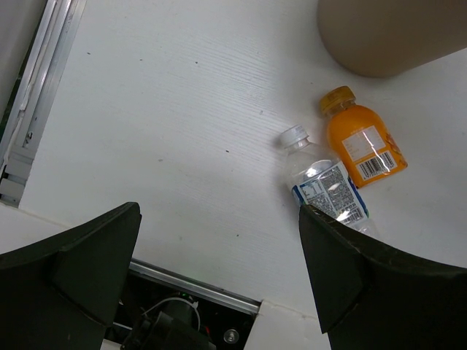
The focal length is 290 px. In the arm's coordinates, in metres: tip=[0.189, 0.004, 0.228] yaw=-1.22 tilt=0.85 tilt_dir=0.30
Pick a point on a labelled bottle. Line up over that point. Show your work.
Labelled bottle: pixel (318, 181)
Where the gripper would land: (216, 184)
Offset right in the picture ≈ 0.111 m
Offset up in the picture ≈ 0.006 m
Picture right, in the arm's axes = (cos(yaw), sin(yaw)) = (cos(-1.22), sin(-1.22)) = (0.344, -0.939)
Picture up, in the arm's axes = (-sin(yaw), cos(yaw)) = (0.939, 0.344)
Move = offset right × picture right + offset up × picture up = 0.111 × (0.344, -0.939) + 0.006 × (0.939, 0.344) = (0.044, -0.102) m
New position = tip + move = (0.189, 0.004) + (0.044, -0.102) = (0.233, -0.098) m
Distance to move = √(0.044² + (-0.102)²) = 0.111 m
Lined up before moving (within 0.02 m)? 0.111 ≥ 0.02, so no
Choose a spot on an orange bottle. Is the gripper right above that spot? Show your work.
Orange bottle: pixel (359, 136)
Where the gripper would land: (216, 184)
Offset right in the picture ≈ 0.155 m
Offset up in the picture ≈ 0.055 m
Picture right, in the arm's axes = (cos(yaw), sin(yaw)) = (cos(-1.22), sin(-1.22)) = (0.344, -0.939)
Picture up, in the arm's axes = (-sin(yaw), cos(yaw)) = (0.939, 0.344)
Move = offset right × picture right + offset up × picture up = 0.155 × (0.344, -0.939) + 0.055 × (0.939, 0.344) = (0.105, -0.127) m
New position = tip + move = (0.189, 0.004) + (0.105, -0.127) = (0.294, -0.123) m
Distance to move = √(0.105² + (-0.127)²) = 0.165 m
Lined up (within 0.02 m)? 0.165 ≥ 0.02, so no
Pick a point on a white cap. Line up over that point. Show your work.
White cap: pixel (295, 134)
Where the gripper would land: (216, 184)
Offset right in the picture ≈ 0.090 m
Offset up in the picture ≈ 0.059 m
Picture right, in the arm's axes = (cos(yaw), sin(yaw)) = (cos(-1.22), sin(-1.22)) = (0.344, -0.939)
Picture up, in the arm's axes = (-sin(yaw), cos(yaw)) = (0.939, 0.344)
Move = offset right × picture right + offset up × picture up = 0.090 × (0.344, -0.939) + 0.059 × (0.939, 0.344) = (0.086, -0.064) m
New position = tip + move = (0.189, 0.004) + (0.086, -0.064) = (0.275, -0.060) m
Distance to move = √(0.086² + (-0.064)²) = 0.107 m
Lined up before moving (within 0.02 m)? 0.107 ≥ 0.02, so no
